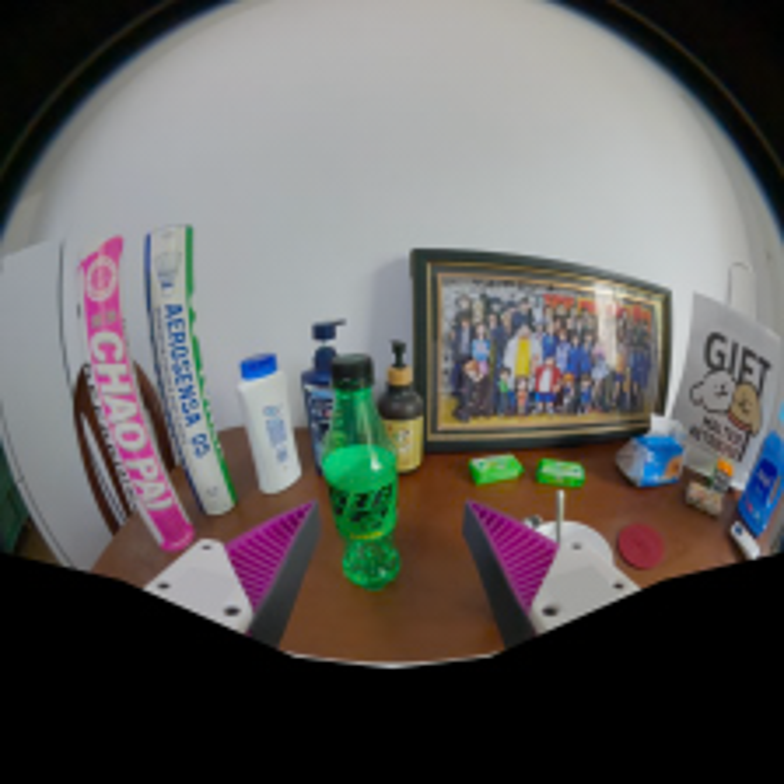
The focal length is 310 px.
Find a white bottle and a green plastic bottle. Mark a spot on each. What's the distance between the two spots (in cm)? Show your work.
White bottle: pixel (271, 421), depth: about 40.4 cm
Green plastic bottle: pixel (362, 484), depth: about 22.2 cm
Difference across the image: about 14.9 cm
Depth difference = 40.4 - 22.2 = 18.2 cm
Distance = sqrt(difference across the image^2 + depth difference^2) = sqrt(14.9^2 + 18.2^2) = 23.5 cm
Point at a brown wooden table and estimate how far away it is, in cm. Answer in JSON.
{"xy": [421, 603], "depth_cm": 26.3}
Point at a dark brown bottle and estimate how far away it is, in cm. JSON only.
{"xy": [400, 414], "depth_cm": 44.4}
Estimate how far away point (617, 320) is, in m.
0.49
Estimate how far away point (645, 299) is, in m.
0.47
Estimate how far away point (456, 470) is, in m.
0.49
